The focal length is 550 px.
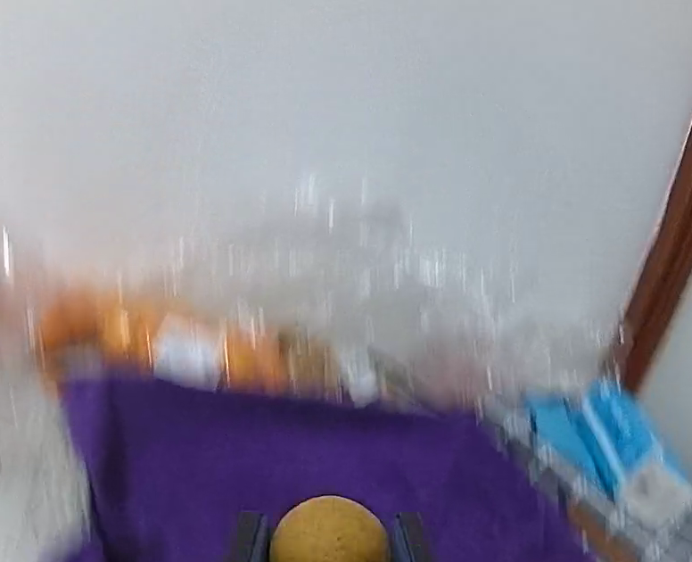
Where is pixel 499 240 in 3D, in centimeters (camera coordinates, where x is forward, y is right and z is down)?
(66.0, 18.9, -5.4)

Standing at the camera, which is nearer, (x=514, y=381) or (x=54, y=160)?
(x=54, y=160)

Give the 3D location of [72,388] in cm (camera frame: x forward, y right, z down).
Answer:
(37.6, -20.9, 7.5)

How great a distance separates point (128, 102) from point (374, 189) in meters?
0.267

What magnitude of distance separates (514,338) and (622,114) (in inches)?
13.75

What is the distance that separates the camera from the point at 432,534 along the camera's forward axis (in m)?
0.350

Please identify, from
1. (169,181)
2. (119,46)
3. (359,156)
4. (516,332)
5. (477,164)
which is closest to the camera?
(119,46)

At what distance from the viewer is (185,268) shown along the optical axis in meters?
0.504

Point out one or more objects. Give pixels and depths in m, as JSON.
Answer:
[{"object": "small round fruit", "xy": [329, 557], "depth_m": 0.098}]

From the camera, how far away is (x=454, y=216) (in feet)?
2.059

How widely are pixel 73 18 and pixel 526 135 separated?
19.85 inches

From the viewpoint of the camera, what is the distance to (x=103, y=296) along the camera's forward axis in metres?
0.469

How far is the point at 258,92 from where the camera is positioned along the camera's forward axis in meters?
0.506

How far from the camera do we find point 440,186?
60.9 centimetres

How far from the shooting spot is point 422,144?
0.583 meters

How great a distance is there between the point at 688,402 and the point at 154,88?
791 mm

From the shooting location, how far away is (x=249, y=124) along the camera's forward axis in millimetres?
513

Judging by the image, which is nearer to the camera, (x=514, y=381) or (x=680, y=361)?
(x=514, y=381)
